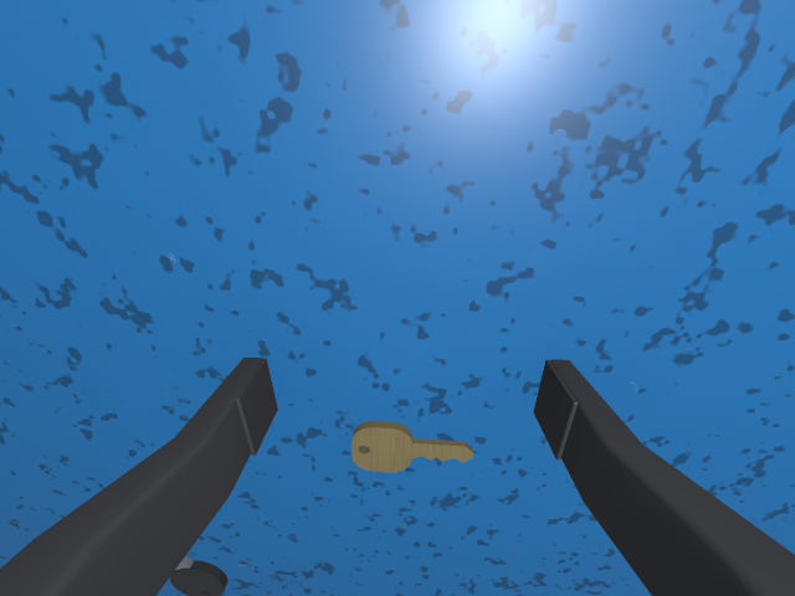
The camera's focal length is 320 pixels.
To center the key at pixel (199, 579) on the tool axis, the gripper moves 95mm to the left and 114mm down.
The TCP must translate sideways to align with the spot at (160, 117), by 58mm to the left.
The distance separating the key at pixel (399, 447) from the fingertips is 26mm.
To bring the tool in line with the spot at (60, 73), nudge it left.
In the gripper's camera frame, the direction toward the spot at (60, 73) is up.
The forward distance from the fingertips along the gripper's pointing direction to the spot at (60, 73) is 6mm.
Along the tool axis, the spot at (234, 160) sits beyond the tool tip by 5mm.
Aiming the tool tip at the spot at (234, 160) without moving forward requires 42mm to the left and 65mm up.
